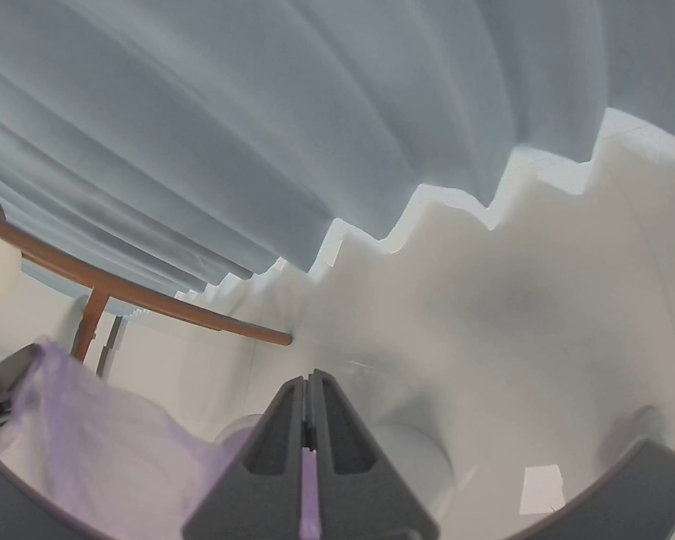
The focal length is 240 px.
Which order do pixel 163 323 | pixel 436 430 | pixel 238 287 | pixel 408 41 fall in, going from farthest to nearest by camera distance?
pixel 163 323, pixel 238 287, pixel 436 430, pixel 408 41

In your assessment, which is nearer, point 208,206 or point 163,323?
point 208,206

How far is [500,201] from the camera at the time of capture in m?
0.35

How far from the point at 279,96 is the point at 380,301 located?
350 millimetres

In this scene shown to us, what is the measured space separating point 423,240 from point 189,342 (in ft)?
2.96

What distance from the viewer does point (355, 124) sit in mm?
302

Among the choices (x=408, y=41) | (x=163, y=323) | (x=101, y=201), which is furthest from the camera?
(x=163, y=323)

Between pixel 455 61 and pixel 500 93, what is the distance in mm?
115

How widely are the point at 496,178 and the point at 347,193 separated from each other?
0.23 meters

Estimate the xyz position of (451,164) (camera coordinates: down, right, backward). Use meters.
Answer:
(-0.157, 0.177, -0.335)

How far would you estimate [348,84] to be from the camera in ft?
0.88

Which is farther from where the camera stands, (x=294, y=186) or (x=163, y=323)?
(x=163, y=323)

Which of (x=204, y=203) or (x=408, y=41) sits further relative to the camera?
(x=204, y=203)

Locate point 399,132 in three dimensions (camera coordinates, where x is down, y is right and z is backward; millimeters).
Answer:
(-211, 100, -340)

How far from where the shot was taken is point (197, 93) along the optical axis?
28.4 centimetres

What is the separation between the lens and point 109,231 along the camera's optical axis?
48.3cm

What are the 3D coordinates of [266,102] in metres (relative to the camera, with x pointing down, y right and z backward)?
(-0.190, -0.078, -0.231)

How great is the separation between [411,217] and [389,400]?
320 millimetres

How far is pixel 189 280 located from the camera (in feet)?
2.54

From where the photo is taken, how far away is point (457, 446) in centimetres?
26.8

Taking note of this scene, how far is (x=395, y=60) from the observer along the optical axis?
8.32 inches

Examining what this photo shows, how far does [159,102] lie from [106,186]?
0.23 metres

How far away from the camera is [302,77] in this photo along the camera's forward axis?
0.771ft
